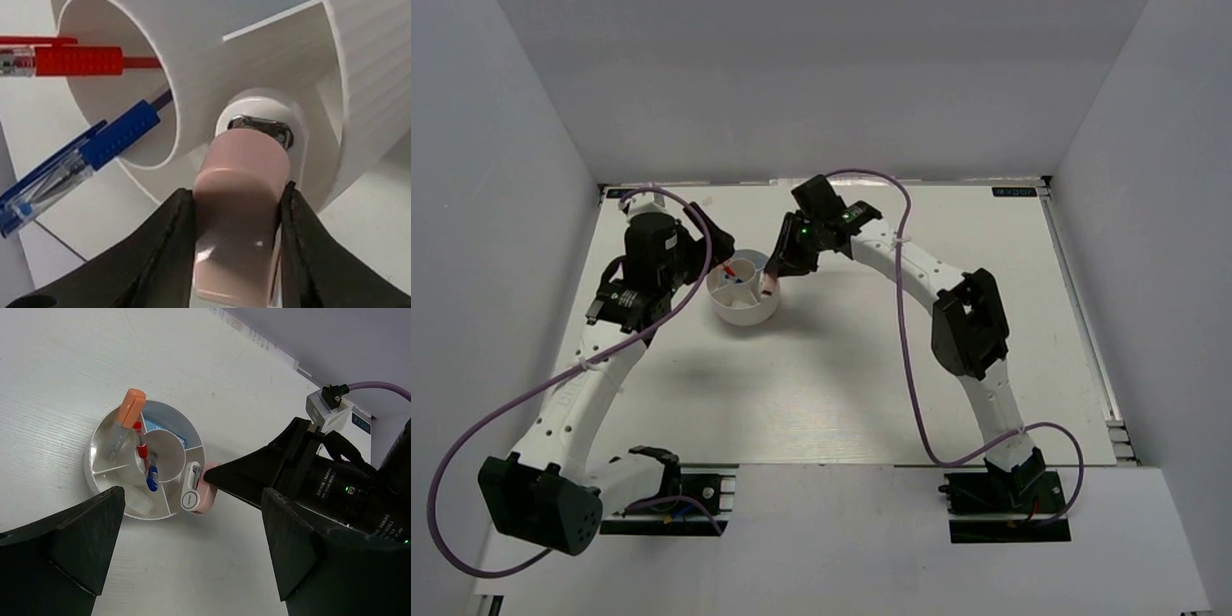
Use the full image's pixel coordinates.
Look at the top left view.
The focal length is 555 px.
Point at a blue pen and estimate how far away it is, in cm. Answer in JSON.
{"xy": [72, 170], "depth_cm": 18.8}
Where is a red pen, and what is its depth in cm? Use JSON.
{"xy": [23, 60], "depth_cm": 18.3}
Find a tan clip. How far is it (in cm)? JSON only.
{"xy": [232, 240], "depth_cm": 14.2}
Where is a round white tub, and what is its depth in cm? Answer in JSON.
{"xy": [376, 7], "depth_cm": 15.7}
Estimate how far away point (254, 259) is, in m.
0.145
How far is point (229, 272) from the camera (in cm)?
14.9
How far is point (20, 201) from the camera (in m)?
0.184
